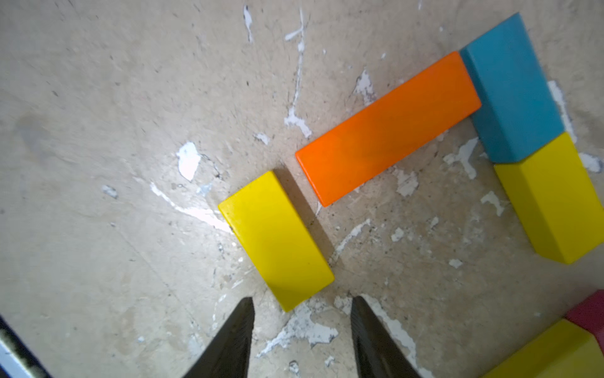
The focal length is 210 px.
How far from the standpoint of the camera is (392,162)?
102 millimetres

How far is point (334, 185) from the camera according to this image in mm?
101

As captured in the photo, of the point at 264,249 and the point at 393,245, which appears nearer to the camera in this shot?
the point at 264,249

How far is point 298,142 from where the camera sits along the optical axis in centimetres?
11.3

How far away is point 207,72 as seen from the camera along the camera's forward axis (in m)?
0.107

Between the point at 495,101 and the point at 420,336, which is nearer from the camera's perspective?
the point at 495,101

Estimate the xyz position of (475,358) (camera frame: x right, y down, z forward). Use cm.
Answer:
(10.9, 9.9, 13.2)

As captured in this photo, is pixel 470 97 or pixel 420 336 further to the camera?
pixel 420 336

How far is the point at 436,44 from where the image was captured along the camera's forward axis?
113 mm

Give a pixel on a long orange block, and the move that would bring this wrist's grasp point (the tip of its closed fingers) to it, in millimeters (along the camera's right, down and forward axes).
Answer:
(389, 127), offset (42, -77, 5)

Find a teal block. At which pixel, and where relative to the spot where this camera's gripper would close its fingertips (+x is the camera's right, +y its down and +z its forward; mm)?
[510, 91], offset (101, -94, 7)

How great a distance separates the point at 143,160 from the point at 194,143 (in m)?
0.027

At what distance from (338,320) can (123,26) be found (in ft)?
0.597

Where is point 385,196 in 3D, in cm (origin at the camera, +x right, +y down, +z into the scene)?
(4.7, 0.4, 11.8)

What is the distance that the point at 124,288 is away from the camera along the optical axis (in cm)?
11.5

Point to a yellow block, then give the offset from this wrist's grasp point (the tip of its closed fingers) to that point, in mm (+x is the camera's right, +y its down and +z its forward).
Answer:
(549, 196), offset (126, -47, 13)

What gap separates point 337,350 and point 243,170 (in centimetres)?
11.2

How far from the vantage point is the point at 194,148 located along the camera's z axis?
110mm

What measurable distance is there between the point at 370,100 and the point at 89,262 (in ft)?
0.555

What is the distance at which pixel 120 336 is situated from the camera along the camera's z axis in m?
0.117
